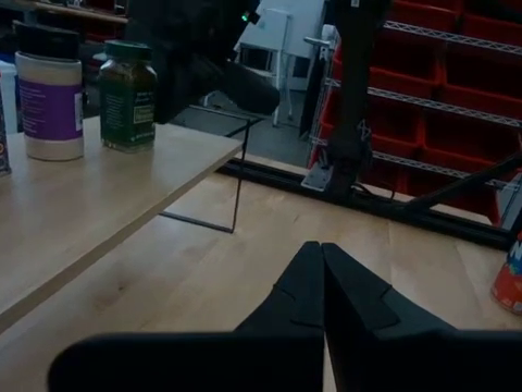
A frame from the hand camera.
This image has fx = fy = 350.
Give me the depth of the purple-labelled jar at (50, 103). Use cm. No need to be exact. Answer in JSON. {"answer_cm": 30}
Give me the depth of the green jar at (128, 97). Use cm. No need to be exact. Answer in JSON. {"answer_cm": 35}
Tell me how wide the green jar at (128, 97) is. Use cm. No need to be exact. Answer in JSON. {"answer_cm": 6}
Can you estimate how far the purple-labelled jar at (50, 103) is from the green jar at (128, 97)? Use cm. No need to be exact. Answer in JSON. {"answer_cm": 7}
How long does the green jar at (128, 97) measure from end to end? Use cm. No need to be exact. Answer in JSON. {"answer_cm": 11}
